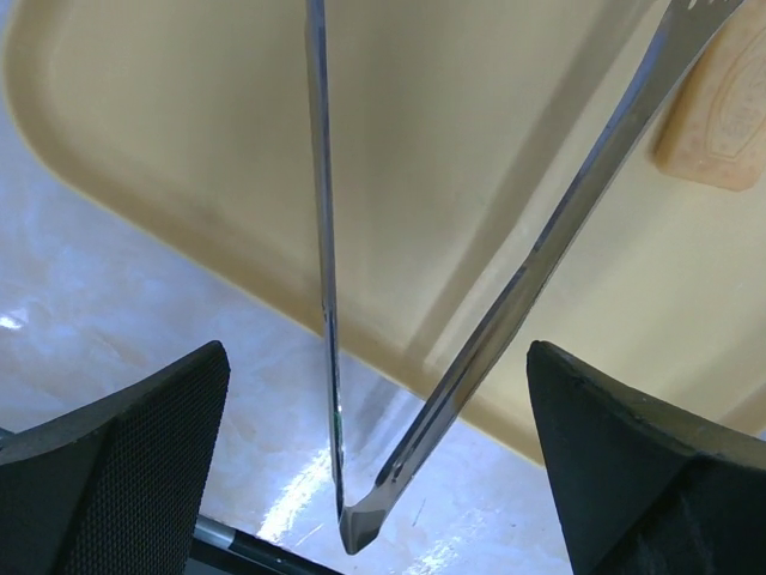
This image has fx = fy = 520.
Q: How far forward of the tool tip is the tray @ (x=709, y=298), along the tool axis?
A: 45 millimeters.
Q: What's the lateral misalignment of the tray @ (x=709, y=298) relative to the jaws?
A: 130 millimeters to the right.
